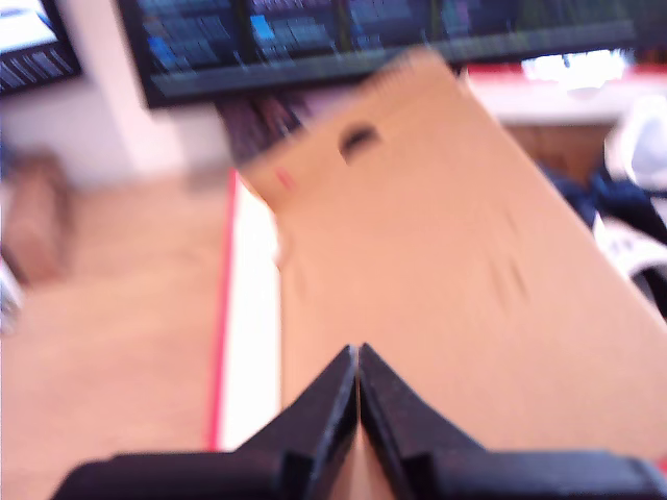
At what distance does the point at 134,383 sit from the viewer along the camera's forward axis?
1.083 ft

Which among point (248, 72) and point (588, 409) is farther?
point (248, 72)

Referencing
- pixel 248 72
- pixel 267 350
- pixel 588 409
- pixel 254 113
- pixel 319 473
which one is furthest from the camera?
pixel 254 113

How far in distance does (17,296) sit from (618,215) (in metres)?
0.465

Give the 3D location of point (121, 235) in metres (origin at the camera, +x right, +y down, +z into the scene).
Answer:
(-0.221, -0.024, 0.468)

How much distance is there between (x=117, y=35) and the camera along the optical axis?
44.9cm

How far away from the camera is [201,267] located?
42.5 cm

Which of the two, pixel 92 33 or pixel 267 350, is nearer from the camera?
pixel 267 350

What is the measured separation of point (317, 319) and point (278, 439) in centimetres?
23.9

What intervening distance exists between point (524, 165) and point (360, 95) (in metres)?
0.191

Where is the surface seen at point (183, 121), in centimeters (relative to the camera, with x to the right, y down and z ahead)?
(-17.7, -15.3, 52.0)

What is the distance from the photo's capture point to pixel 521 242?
0.254 metres

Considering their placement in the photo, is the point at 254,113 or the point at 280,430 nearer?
the point at 280,430

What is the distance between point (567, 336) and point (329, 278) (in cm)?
17.3

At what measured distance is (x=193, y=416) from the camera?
308mm

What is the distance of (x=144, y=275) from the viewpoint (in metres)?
0.420

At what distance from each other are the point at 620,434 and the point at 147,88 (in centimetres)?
39.4

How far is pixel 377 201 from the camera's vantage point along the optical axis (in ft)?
1.191

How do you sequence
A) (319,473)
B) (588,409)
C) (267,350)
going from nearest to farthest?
(319,473), (588,409), (267,350)

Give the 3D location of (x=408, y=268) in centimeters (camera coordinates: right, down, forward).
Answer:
(4.0, 0.5, 29.7)

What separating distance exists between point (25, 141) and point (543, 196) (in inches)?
19.48

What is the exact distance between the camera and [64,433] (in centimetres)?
30.2

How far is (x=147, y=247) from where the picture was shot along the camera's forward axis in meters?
0.453
